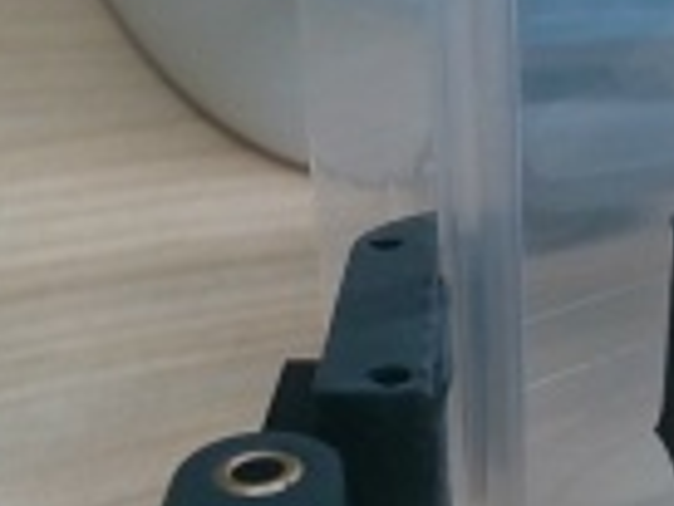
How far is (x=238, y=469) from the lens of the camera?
0.229 ft

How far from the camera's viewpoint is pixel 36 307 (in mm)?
207

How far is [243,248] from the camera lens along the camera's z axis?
0.761ft

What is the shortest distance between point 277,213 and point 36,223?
0.169 feet

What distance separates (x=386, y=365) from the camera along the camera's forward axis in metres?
0.079

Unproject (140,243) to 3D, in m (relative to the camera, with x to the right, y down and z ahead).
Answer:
(-0.040, -0.002, 0.226)

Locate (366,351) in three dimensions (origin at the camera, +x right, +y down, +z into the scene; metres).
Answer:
(0.002, 0.007, 0.081)

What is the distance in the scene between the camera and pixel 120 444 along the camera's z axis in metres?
0.188

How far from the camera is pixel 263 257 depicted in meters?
0.231

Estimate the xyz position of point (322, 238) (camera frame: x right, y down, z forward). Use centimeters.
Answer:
(-0.2, -0.3, 19.8)

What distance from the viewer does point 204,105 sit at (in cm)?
25.9

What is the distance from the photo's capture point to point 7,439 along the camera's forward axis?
184 millimetres

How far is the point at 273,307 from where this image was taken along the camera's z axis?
22.1 cm
